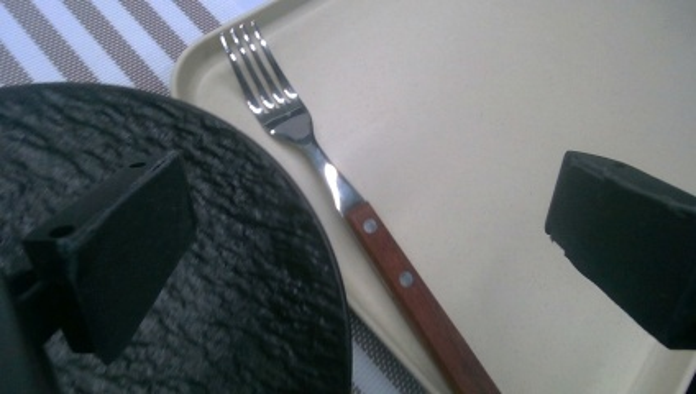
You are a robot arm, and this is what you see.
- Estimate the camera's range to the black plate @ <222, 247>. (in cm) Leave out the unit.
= 14.4
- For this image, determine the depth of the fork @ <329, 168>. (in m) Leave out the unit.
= 0.173
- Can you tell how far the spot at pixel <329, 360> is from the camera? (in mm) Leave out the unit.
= 129
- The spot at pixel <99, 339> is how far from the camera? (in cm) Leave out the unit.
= 5.8
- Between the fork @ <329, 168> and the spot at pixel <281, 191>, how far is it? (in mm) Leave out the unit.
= 34
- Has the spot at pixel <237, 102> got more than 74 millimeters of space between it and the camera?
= Yep
